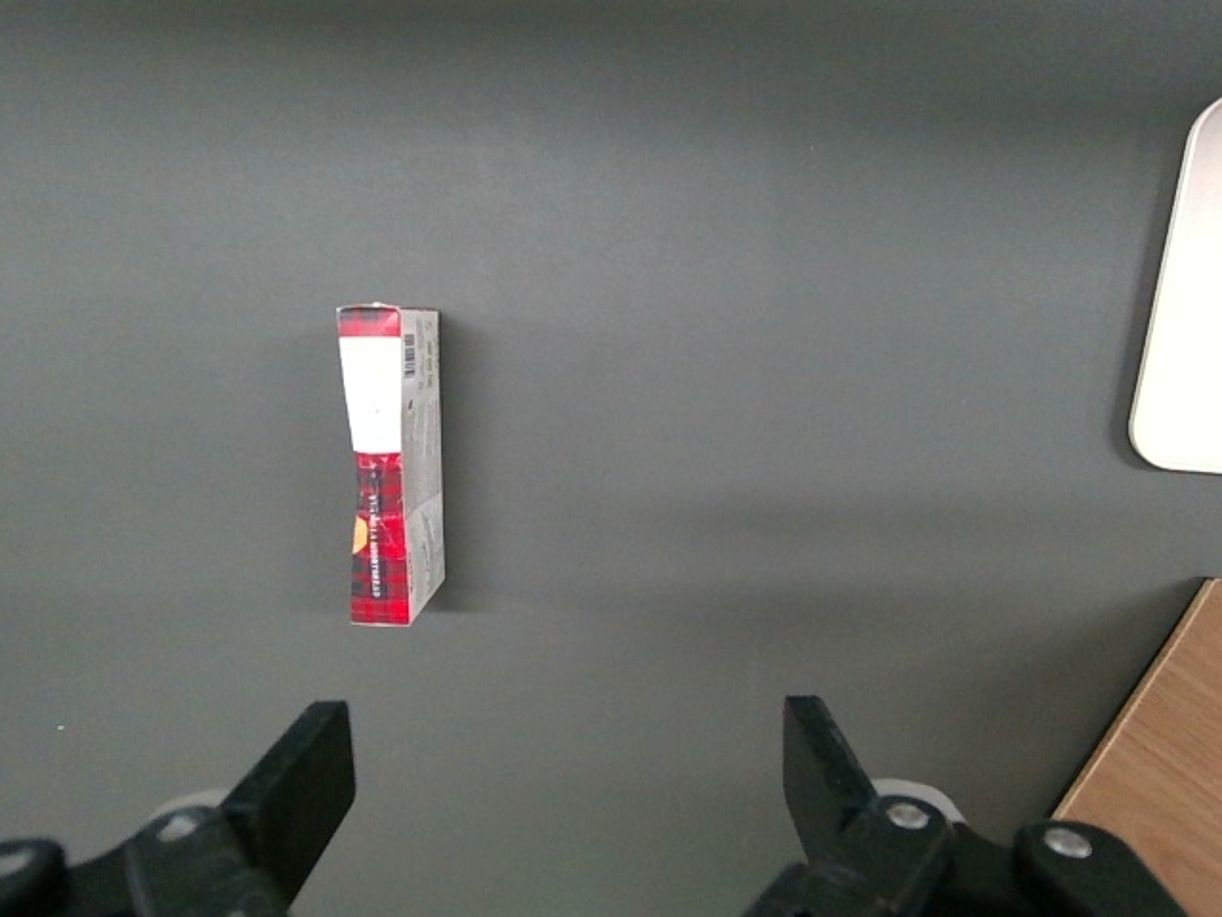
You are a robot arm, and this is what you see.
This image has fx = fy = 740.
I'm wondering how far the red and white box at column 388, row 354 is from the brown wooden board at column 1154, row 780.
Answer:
605 mm.
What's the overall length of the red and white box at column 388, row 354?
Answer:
202 mm.
